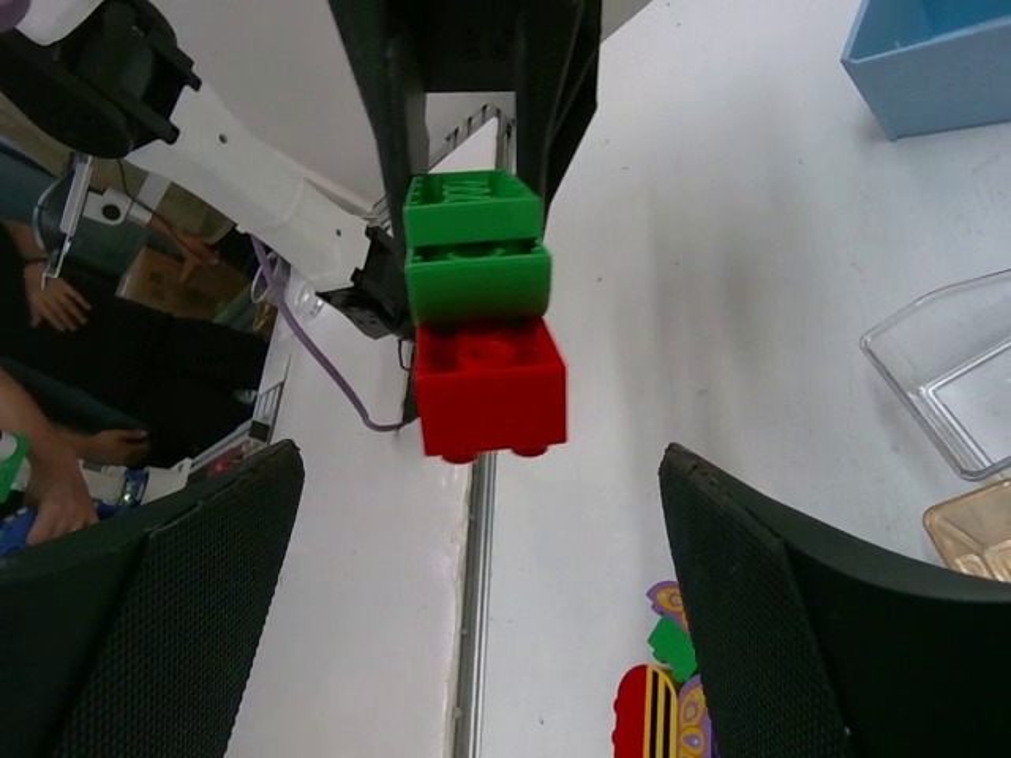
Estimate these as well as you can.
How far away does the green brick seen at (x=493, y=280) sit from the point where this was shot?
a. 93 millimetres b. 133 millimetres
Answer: b.
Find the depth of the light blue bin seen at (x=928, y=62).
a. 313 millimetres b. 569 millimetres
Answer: a.
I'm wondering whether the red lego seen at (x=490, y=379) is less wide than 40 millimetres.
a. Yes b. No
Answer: a.
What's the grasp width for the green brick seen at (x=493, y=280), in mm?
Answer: 16 millimetres
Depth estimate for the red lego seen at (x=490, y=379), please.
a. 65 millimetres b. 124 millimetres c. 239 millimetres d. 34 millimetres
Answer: b.
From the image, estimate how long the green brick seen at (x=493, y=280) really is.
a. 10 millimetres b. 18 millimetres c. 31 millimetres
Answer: c.
